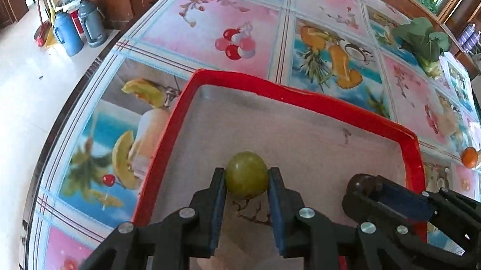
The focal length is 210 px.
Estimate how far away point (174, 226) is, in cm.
6.9
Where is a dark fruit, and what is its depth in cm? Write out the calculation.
Position in the image: (247, 176)
Edge pixels: (247, 151), (247, 198)
Apparent size = 198 - 151 = 47 px
Physical size ≈ 2.6 cm
Depth = focal length * physical size / apparent size = 210 * 2.6 / 47 = 11.6 cm
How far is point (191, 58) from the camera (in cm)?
16.8
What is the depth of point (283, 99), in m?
0.14
